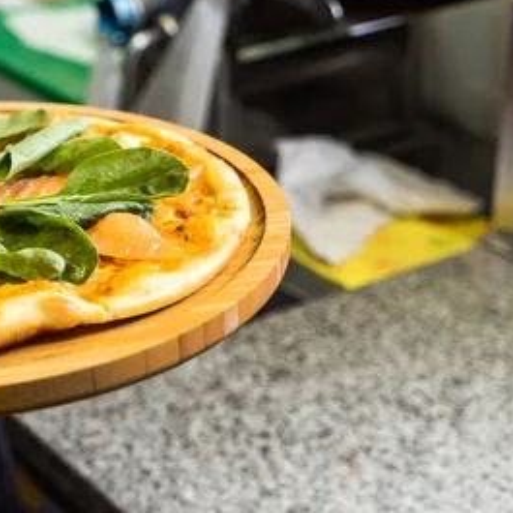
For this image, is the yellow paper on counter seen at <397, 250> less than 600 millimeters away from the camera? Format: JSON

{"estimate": false}

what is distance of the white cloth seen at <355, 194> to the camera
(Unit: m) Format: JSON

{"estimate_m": 1.668}

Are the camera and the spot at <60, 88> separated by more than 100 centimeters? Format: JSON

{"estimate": true}

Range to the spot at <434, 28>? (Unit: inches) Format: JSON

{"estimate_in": 72.9}

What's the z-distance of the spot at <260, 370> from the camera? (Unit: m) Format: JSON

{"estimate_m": 1.361}

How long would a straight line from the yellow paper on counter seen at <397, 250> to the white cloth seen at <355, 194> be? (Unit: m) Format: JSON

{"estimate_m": 0.090}

